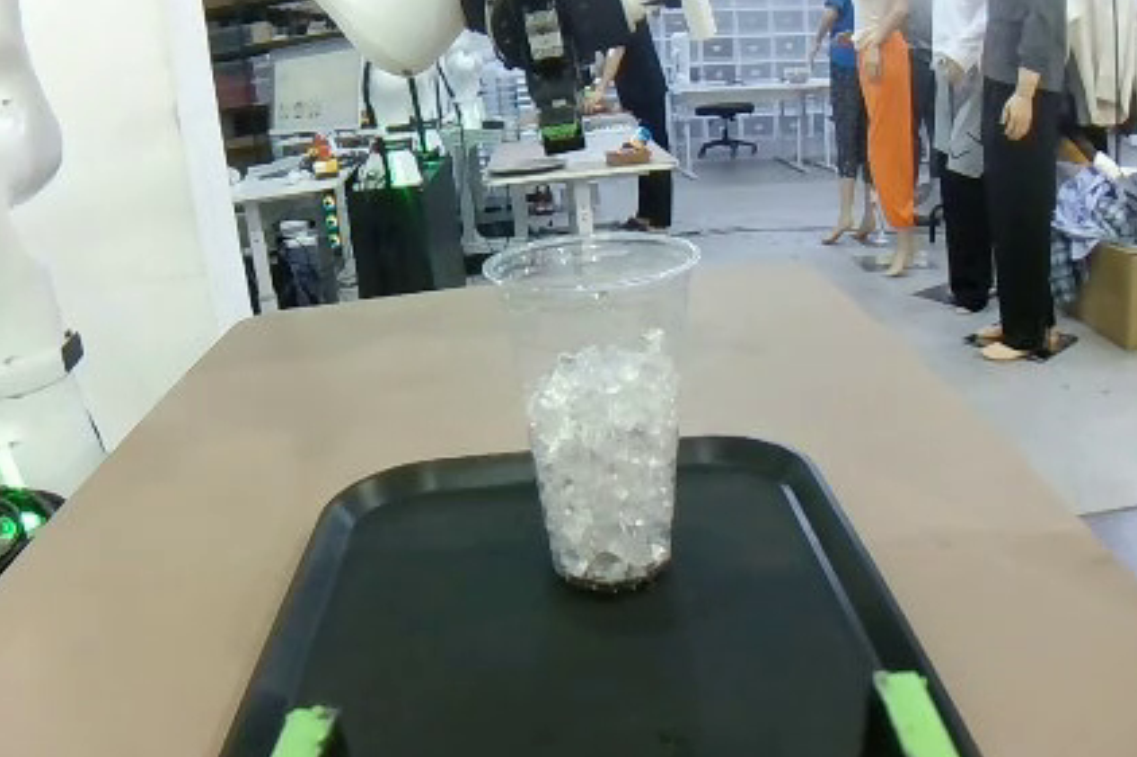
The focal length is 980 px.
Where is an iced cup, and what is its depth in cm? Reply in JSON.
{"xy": [594, 303], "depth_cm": 38.0}
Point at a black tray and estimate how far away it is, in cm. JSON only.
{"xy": [521, 712], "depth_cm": 34.9}
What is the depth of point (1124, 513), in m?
2.038
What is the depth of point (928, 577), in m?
0.390
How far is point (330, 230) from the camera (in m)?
3.677
